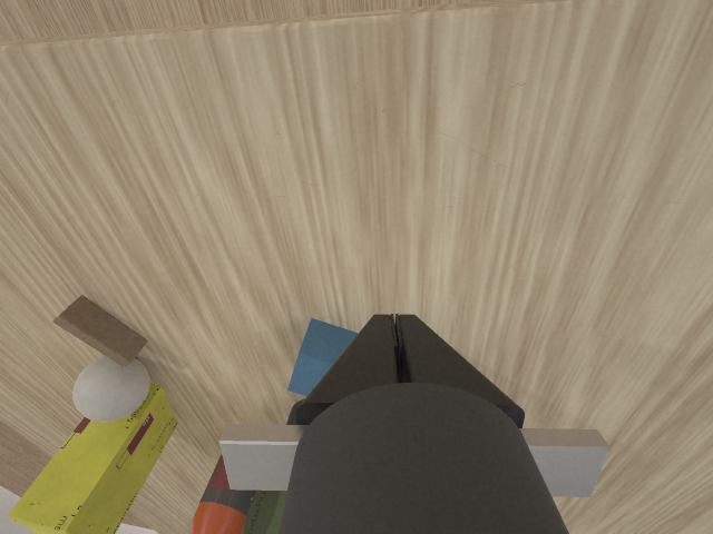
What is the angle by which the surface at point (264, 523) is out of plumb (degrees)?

0

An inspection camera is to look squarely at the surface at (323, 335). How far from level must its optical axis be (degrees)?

0

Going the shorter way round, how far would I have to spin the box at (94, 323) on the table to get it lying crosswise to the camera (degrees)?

53

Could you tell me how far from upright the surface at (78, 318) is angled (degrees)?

0

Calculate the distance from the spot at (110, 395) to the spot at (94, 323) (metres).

0.06

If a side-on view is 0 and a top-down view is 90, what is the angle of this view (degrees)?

49

